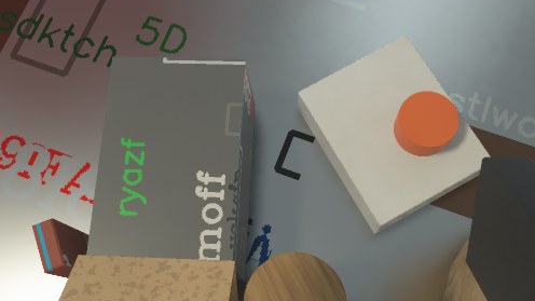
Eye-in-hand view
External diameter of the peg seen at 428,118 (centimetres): 3
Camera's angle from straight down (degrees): 18
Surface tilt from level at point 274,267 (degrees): 0
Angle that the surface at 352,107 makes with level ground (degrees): 0
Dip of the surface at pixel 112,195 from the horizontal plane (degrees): 0
